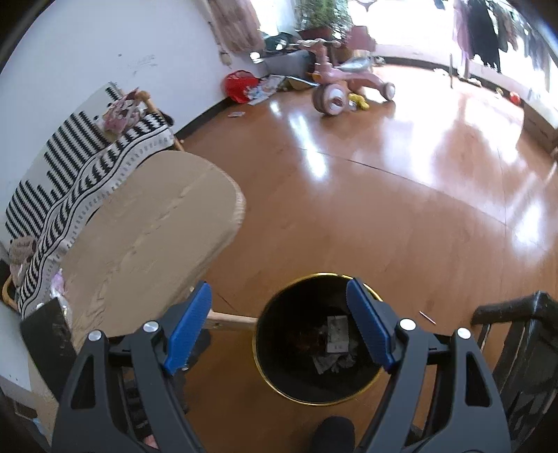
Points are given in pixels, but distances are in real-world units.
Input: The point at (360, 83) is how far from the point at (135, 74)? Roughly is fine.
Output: About 1.82 metres.
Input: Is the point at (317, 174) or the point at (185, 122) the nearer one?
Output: The point at (317, 174).
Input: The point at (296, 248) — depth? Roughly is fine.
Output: About 0.74 metres.
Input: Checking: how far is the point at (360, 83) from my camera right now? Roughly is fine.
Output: About 1.20 metres.
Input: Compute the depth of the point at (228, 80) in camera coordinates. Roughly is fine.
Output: About 1.75 metres.
